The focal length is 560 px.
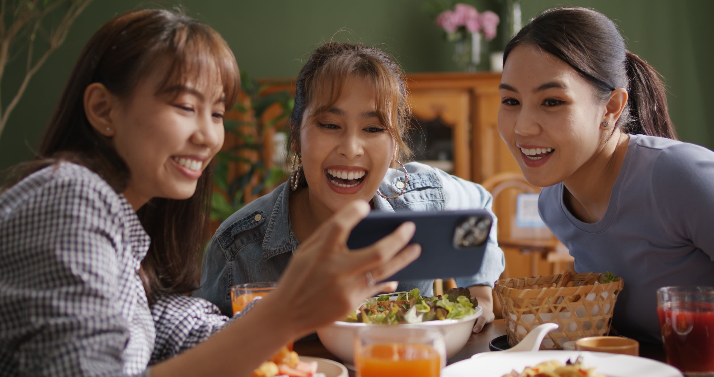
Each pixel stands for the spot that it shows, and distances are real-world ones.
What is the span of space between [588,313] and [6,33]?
4.25 meters

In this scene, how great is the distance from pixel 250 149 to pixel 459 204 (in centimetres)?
229

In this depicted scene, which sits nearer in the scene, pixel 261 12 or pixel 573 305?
pixel 573 305

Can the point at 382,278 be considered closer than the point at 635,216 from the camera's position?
Yes

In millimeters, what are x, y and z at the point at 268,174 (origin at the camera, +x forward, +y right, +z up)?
(3695, -586, 92)

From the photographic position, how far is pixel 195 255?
1.17 metres

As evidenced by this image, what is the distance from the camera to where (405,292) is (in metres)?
1.22

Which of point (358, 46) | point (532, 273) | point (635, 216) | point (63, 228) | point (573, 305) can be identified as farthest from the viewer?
point (532, 273)

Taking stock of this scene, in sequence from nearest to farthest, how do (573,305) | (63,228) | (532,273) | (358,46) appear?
(63,228) < (573,305) < (358,46) < (532,273)

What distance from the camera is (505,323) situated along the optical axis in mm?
1179

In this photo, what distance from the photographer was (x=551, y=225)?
1542 mm

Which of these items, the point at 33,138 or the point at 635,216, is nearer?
the point at 635,216

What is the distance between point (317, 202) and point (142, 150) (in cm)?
82

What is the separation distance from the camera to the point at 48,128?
92 centimetres

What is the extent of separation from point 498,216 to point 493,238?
7.57 feet

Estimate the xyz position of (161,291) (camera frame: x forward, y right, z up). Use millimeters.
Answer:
(1079, -379, -198)

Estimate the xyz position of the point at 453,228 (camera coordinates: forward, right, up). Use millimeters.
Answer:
(747, 130, -54)

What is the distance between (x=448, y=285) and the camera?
2021 mm

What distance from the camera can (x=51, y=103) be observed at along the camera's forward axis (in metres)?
4.34

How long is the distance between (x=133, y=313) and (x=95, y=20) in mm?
4121

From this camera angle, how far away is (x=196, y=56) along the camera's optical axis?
929mm

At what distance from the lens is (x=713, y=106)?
424 centimetres

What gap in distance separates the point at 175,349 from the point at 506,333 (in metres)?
0.67
